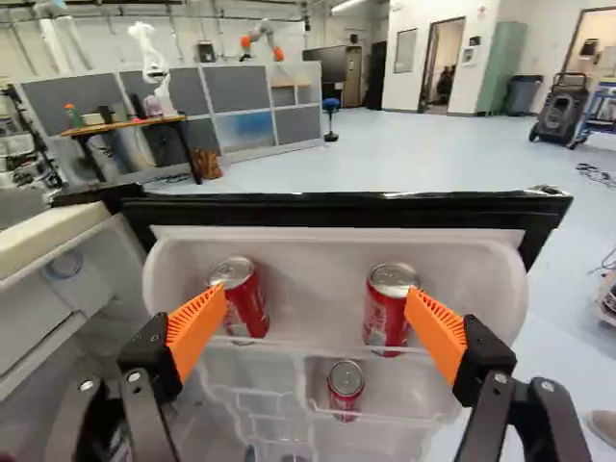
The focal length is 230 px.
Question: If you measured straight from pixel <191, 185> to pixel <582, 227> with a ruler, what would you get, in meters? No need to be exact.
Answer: It's about 3.61 meters.

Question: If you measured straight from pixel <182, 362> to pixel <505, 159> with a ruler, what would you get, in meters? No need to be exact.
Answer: It's about 3.76 meters.

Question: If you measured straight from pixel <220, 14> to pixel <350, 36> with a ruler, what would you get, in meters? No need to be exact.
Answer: It's about 3.73 meters.

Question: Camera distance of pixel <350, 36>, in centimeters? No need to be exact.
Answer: The depth is 685 centimeters.

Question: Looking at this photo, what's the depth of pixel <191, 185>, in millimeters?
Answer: Approximately 2713 millimeters.

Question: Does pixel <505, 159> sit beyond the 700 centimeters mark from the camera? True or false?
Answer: false

